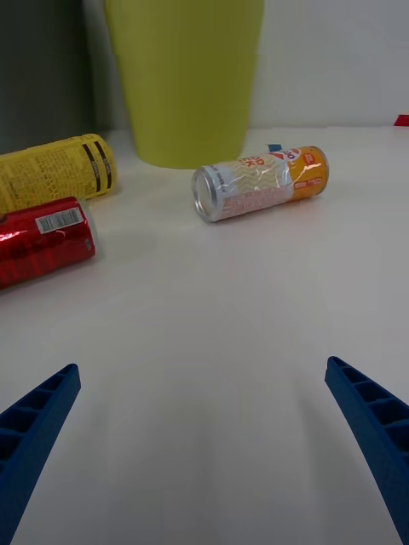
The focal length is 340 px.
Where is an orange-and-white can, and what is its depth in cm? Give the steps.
Position in the image: (258, 183)
Edges: (194, 197), (327, 161)
Span in the image = sqrt((327 - 194)**2 + (197 - 161)**2) = 138 px
Actual span ~ 13.9 cm
Distance = focal length * actual span / span in the image = 340 * 13.9 / 138 = 34.2 cm
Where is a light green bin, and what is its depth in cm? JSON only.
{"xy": [187, 77], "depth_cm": 36.0}
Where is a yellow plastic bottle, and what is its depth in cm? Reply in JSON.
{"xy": [57, 171], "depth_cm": 32.1}
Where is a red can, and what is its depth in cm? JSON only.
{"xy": [43, 243], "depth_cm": 24.7}
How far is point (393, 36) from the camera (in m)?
0.485
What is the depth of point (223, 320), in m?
0.233
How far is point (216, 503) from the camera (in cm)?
14.8
